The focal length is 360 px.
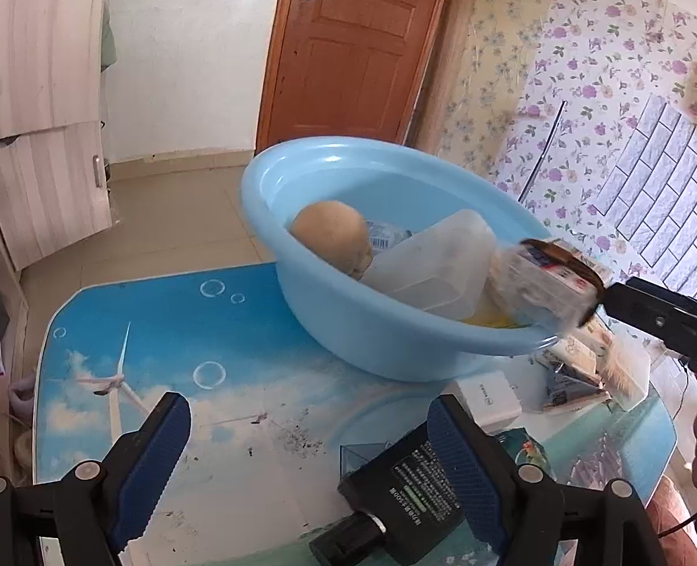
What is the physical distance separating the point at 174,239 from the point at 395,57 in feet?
4.485

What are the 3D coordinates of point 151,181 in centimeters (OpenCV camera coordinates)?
(-86.0, -46.4, 137.3)

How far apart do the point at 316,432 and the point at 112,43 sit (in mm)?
1234

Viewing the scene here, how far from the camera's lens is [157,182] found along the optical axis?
54.27 inches

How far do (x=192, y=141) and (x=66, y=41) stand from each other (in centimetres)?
97.9

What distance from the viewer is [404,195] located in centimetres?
35.1

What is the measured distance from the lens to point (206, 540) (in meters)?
0.134

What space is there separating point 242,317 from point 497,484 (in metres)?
0.221

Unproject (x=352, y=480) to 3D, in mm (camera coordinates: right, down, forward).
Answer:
(4, 99, 162)

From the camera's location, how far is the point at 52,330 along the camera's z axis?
0.197 metres

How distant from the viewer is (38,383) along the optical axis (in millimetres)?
163

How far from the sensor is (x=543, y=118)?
4.436 feet

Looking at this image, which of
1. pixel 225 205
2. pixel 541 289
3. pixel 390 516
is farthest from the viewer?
pixel 225 205

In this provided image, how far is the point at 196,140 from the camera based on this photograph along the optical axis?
1.404 metres

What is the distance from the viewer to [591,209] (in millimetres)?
1261

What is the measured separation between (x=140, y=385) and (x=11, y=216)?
34.90 inches

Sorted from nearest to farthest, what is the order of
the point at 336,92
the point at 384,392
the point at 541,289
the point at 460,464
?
the point at 460,464 → the point at 541,289 → the point at 384,392 → the point at 336,92

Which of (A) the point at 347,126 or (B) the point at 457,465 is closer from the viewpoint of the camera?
(B) the point at 457,465

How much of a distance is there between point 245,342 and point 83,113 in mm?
735

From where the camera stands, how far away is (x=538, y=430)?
9.36 inches

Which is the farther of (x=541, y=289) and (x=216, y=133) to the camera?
(x=216, y=133)

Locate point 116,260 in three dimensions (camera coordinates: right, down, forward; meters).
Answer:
(-0.741, -0.082, 0.980)
